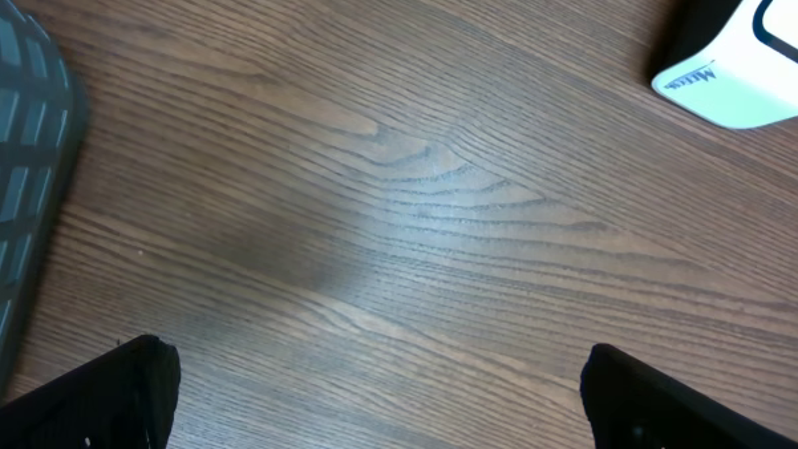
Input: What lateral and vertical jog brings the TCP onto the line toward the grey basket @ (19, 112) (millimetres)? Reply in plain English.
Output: 154 millimetres to the left and 30 millimetres up in the gripper's frame.
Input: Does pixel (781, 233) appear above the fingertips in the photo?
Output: Yes.
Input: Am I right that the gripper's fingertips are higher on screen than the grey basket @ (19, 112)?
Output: No.
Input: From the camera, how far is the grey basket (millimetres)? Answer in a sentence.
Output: Its depth is about 185 millimetres.
